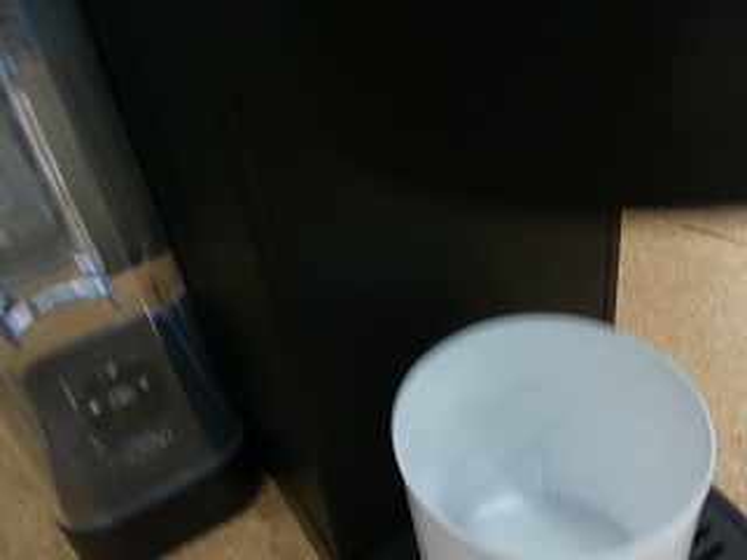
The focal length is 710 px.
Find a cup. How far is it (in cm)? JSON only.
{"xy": [554, 439], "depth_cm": 21.8}
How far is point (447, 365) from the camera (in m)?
0.194
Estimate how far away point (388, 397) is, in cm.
20.4
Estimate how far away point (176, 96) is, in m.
0.158
